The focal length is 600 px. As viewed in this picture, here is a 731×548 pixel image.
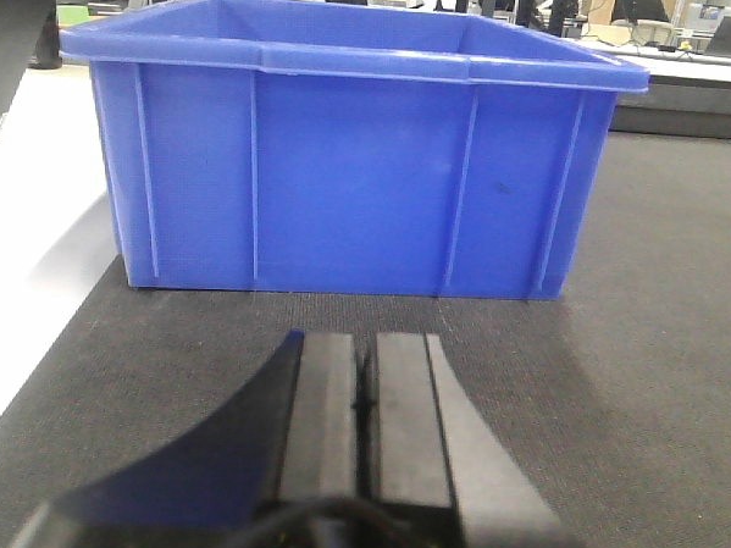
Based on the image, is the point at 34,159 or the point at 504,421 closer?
the point at 504,421

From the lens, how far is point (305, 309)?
405mm

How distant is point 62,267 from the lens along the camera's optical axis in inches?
16.87

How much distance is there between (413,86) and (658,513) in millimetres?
254

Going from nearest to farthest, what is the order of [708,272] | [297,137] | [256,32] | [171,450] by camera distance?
[171,450] → [297,137] → [708,272] → [256,32]

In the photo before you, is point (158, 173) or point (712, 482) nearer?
point (712, 482)

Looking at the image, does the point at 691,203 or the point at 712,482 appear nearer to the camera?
the point at 712,482

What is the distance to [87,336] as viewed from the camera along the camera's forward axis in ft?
1.17

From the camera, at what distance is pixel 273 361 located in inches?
4.23

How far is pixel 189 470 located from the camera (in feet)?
0.25

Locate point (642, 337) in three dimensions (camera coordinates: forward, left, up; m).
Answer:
(0.417, -0.186, -0.042)

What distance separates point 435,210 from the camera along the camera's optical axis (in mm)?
404

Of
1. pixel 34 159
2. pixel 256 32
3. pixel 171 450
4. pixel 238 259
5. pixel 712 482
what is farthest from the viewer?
pixel 256 32

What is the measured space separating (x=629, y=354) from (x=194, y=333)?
27.4 centimetres

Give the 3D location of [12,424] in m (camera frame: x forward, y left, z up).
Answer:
(0.288, 0.168, -0.071)

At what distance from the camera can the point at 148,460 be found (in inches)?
2.98

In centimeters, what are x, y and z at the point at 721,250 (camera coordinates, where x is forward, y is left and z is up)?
(57.2, -33.0, 2.2)

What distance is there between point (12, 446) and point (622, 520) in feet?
0.90

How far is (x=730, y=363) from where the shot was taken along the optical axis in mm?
398

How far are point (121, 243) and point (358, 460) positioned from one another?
38.0cm

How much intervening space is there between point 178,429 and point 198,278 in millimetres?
136

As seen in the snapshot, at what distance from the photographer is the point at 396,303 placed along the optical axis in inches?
16.68

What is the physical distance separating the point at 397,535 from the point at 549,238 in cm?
37.4
